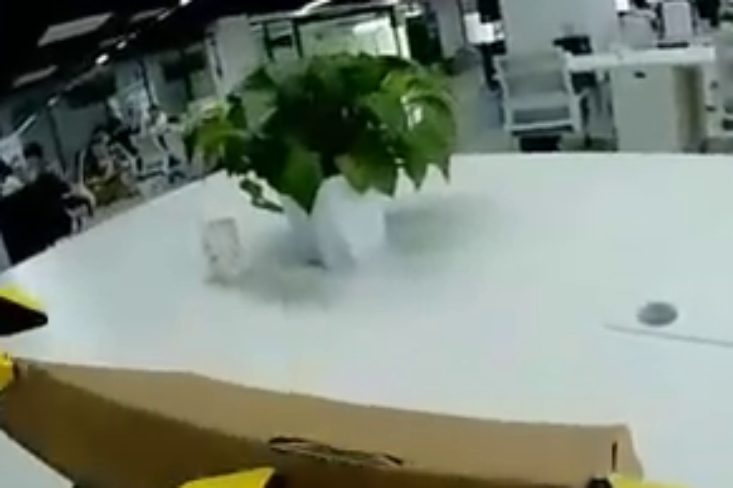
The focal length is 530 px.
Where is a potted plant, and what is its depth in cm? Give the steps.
Position in the image: (318, 137)
Endpoints: (272, 68), (393, 189)
Apparent span = √((393 − 272)² + (189 − 68)²) = 171 px
True span ≈ 22.2 cm
Depth = focal length × true span ÷ apparent span = 530 × 22.2 ÷ 171 = 68.8 cm
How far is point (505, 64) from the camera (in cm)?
332.8
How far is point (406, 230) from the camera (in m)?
0.832
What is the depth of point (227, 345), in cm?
57.7
